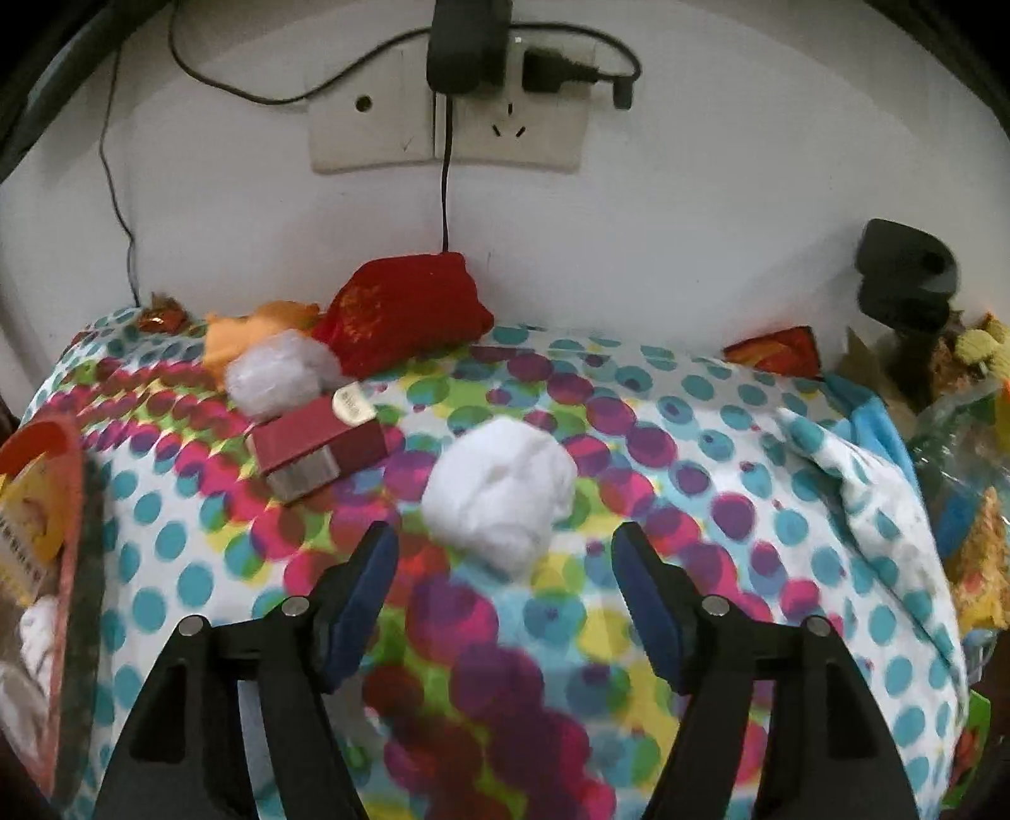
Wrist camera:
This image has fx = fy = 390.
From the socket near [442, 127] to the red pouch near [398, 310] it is 112 mm.
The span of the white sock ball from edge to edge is 51 mm.
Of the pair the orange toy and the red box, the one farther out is the orange toy.
